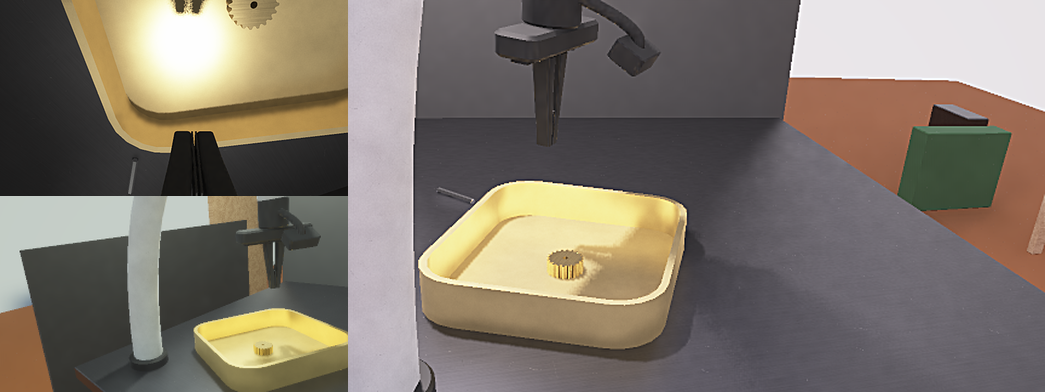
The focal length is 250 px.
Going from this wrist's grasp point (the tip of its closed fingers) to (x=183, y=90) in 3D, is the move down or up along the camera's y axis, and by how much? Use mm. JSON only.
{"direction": "up", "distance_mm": 34}

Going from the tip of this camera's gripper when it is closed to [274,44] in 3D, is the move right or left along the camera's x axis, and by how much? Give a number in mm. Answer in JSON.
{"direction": "right", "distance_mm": 87}

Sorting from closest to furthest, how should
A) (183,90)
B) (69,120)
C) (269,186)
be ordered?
(183,90) → (69,120) → (269,186)

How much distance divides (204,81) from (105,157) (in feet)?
0.570

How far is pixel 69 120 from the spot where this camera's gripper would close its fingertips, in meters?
0.216

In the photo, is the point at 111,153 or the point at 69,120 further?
the point at 111,153

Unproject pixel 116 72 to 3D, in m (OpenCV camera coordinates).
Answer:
(-0.060, -0.026, 0.255)

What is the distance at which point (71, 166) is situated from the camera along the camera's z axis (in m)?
0.346

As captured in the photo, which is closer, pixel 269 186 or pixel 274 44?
pixel 274 44

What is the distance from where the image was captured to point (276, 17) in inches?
9.02

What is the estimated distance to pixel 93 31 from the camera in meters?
0.213

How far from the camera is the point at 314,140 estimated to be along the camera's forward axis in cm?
30.7

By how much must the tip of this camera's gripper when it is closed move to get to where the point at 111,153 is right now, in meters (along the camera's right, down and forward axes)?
(-0.095, 0.048, 0.191)

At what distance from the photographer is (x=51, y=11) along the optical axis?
0.236m

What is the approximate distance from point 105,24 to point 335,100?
0.253 meters

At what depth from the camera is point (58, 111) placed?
0.976 feet

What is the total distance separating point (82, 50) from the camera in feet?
0.665

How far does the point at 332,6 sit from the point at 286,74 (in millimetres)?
72

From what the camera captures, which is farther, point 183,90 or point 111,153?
point 111,153

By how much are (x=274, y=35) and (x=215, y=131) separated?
0.111 metres

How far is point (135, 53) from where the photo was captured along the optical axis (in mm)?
252

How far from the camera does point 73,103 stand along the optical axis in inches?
11.44

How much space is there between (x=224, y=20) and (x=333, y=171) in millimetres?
260

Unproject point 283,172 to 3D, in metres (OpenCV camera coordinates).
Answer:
(0.149, 0.101, 0.338)

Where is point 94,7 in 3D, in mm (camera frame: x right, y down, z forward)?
(-72, -81, 223)

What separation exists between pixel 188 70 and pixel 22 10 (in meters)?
0.170

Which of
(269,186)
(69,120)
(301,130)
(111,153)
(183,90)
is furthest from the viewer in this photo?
(269,186)
